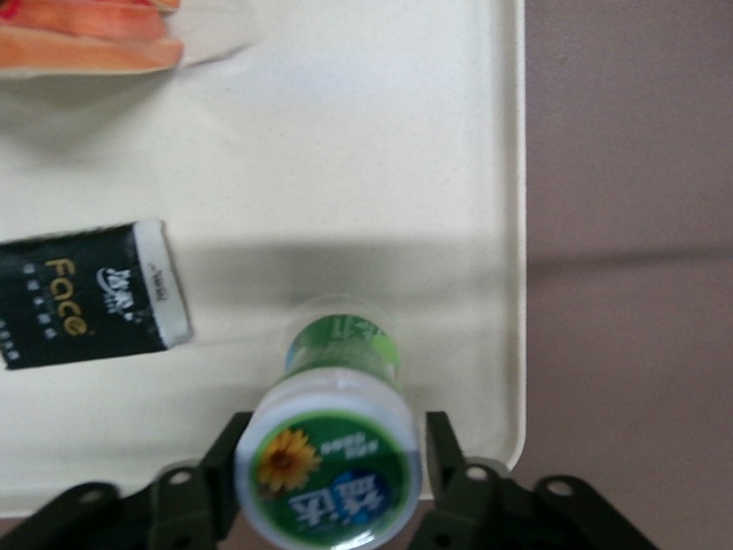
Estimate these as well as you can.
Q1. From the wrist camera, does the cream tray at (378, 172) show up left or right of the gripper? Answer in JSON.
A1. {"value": "right"}

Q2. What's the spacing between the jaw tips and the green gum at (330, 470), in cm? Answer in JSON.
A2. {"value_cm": 3.3}

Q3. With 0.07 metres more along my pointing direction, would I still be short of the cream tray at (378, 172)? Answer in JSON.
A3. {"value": false}

